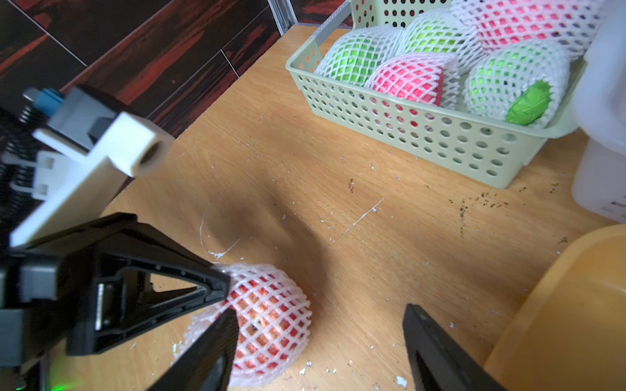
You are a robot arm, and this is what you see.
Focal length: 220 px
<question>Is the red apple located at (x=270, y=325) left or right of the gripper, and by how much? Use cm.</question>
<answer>Left by 3.4 cm</answer>
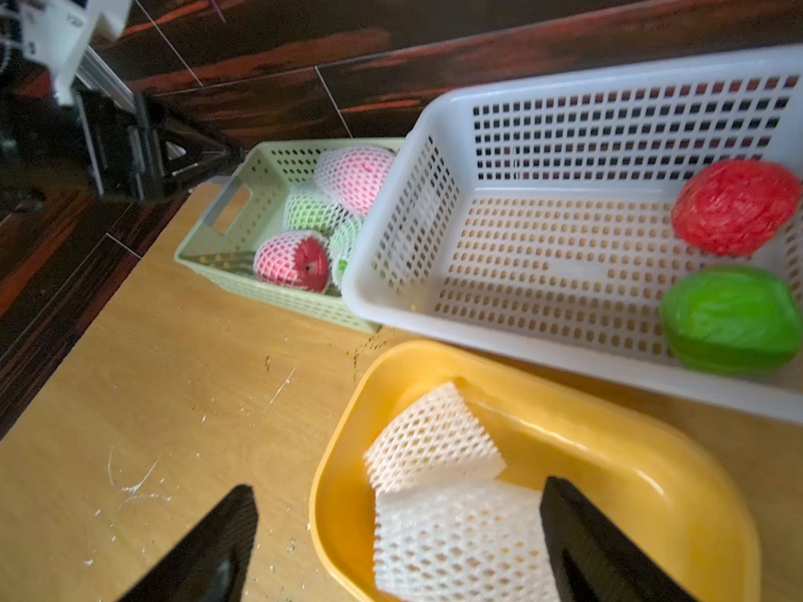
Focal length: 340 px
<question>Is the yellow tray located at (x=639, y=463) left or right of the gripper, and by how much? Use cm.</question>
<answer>Right by 17.2 cm</answer>
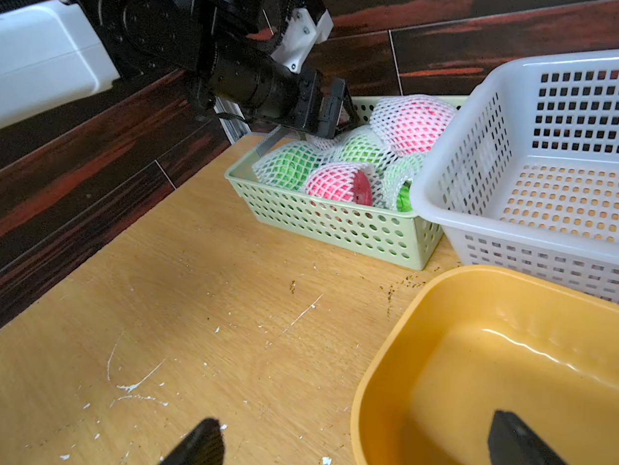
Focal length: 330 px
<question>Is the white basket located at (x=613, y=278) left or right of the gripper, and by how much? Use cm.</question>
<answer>Right by 17.0 cm</answer>
